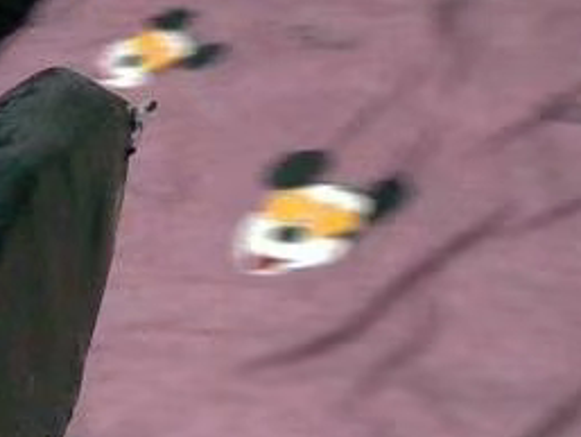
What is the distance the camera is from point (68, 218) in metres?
0.085

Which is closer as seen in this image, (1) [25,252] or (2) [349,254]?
(1) [25,252]

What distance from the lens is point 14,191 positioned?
73mm

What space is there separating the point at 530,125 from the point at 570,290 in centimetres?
17.7

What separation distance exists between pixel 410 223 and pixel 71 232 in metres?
0.583

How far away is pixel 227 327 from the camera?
0.620 meters

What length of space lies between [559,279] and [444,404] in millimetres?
122

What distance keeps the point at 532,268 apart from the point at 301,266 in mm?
160

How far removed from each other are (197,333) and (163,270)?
0.077 m

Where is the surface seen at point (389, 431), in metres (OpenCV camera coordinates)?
(0.056, 0.114, 0.515)

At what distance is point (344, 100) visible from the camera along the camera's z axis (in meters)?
0.791

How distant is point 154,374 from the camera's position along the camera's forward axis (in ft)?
1.976

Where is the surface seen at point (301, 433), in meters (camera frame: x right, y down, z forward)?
(0.008, 0.119, 0.536)

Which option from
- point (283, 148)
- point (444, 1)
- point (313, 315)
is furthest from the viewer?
point (444, 1)

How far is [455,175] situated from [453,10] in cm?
23.5

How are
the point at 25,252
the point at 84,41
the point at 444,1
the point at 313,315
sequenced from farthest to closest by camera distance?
the point at 84,41 > the point at 444,1 > the point at 313,315 > the point at 25,252

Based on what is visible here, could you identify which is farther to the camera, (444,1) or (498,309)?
(444,1)

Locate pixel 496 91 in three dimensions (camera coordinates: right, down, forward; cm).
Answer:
(17.2, -10.5, 74.2)

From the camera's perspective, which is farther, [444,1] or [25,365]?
[444,1]

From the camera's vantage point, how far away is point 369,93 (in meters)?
0.790

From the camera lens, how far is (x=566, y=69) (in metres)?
0.734

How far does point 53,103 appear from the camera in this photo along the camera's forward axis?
8.7 cm

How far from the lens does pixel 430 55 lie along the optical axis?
0.803 meters
